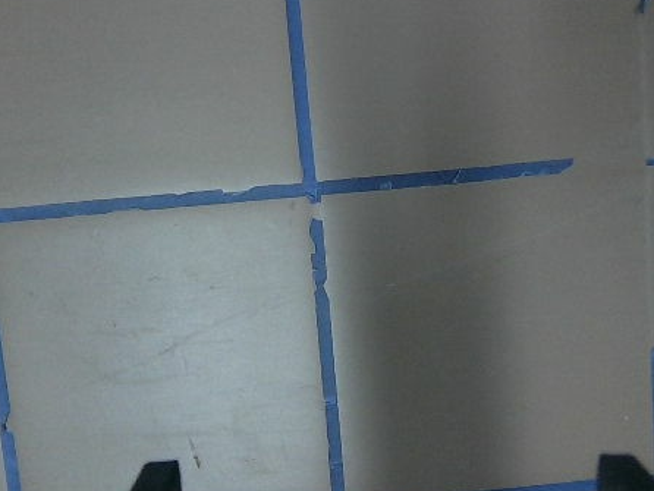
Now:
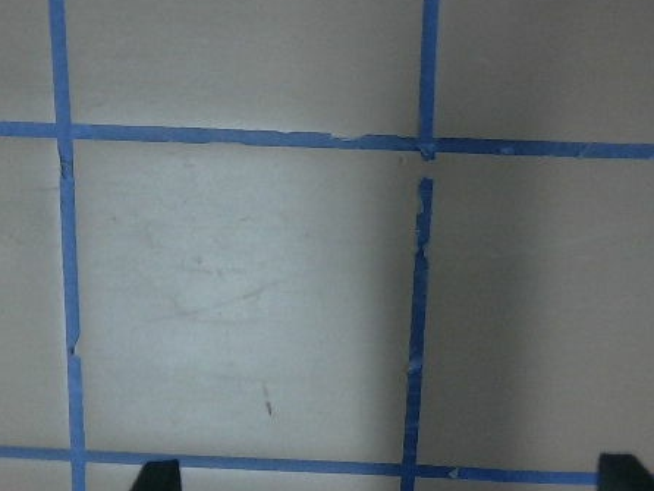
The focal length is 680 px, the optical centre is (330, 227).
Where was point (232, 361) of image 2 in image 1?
[157, 418]
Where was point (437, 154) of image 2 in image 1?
[323, 196]
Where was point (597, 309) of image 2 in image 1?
[495, 325]
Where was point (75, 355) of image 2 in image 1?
[8, 431]
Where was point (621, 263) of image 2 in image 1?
[509, 277]
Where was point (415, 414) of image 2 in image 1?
[339, 449]
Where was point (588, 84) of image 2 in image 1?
[449, 117]
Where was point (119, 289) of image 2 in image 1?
[42, 360]
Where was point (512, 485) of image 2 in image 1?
out of view
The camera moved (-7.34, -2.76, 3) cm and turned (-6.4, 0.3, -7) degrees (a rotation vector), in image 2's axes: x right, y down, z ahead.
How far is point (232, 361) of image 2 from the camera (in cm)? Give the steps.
Same point in image 1: (157, 418)
Lens distortion: small
Corrected for the turn = (157, 418) rotated by (6.4, -0.3, 7) degrees = (140, 317)
Parallax in x = 140 - 232 = -92 px
Pixels from centre = 140 - 330 = -190 px
Depth = (focal length * move right - pixels from centre * move ahead) / parallax = (680 * (-7.34) - (-190) * 3) / (-92) = (-4991.2 - (-570)) / (-92) = -4421.2 / (-92) = 48.1 cm
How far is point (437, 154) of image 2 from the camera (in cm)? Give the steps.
Same point in image 1: (323, 196)
Lens distortion: small
Corrected for the turn = (323, 196) rotated by (6.4, -0.3, 7) degrees = (328, 119)
Parallax in x = 328 - 437 = -109 px
Pixels from centre = 328 - 330 = -2 px
Depth = (focal length * move right - pixels from centre * move ahead) / parallax = (680 * (-7.34) - (-2) * 3) / (-109) = (-4991.2 - (-6)) / (-109) = -4985.2 / (-109) = 45.7 cm
